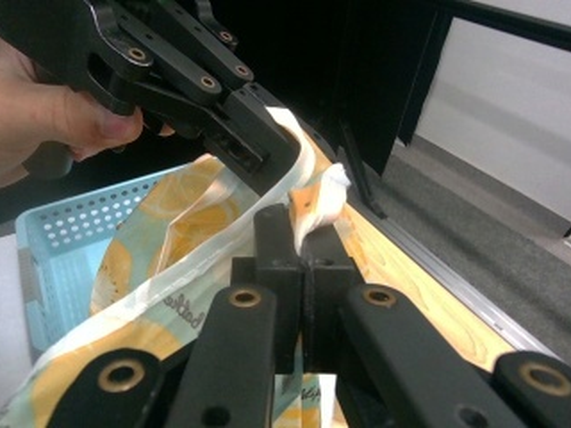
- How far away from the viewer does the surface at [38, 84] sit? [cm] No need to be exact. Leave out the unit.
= 13
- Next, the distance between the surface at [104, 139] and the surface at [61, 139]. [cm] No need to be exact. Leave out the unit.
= 2
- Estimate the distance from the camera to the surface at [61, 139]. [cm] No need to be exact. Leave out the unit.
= 14
